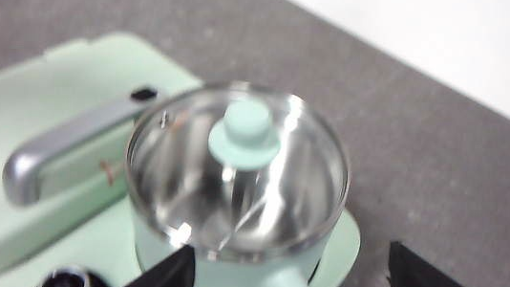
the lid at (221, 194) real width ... 153 millimetres.
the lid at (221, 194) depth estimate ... 347 millimetres.
